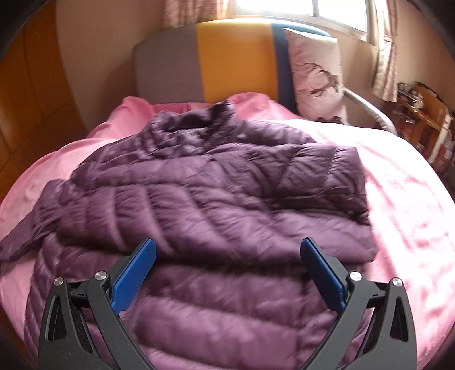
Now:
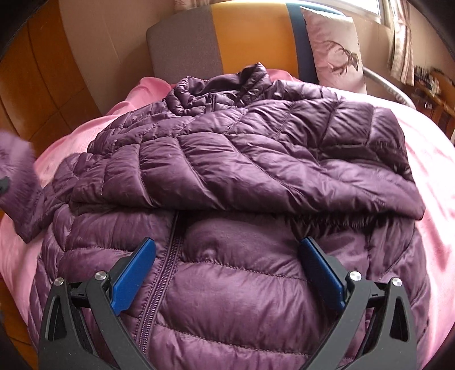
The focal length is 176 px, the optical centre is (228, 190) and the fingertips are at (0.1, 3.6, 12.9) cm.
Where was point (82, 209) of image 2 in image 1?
[68, 241]
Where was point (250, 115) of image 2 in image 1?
[210, 165]
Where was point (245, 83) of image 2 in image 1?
[213, 123]
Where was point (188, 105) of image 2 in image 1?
[160, 145]
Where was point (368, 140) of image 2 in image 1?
[322, 190]
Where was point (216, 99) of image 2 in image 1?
[185, 141]
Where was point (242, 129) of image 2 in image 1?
[201, 182]
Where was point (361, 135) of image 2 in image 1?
[315, 184]
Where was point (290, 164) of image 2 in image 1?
[237, 221]
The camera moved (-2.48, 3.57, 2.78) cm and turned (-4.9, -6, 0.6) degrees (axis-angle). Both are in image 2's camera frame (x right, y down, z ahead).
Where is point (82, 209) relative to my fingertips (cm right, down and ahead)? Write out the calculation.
Match in image 1: (68, 241)
Lens distortion: too large to triangulate
Estimated depth ≈ 15.0 cm
Right of the camera ≈ -16.8 cm
Down from the camera ≈ 2.1 cm
From the fingertips = (right, down, depth) − fingertips = (-16.8, 2.1, 15.0) − (0.1, 3.6, 12.9) = (-16.9, -1.5, 2.1) cm
Would the fingertips close on that exact spot? no
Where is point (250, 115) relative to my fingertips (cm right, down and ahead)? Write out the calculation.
Match in image 1: (210, 165)
Lens distortion: too large to triangulate
Estimated depth ≈ 18.5 cm
Right of the camera ≈ 2.6 cm
Down from the camera ≈ -8.4 cm
From the fingertips = (right, down, depth) − fingertips = (2.6, -8.4, 18.5) − (0.1, 3.6, 12.9) = (2.5, -12.0, 5.6) cm
Would the fingertips close on that exact spot? no
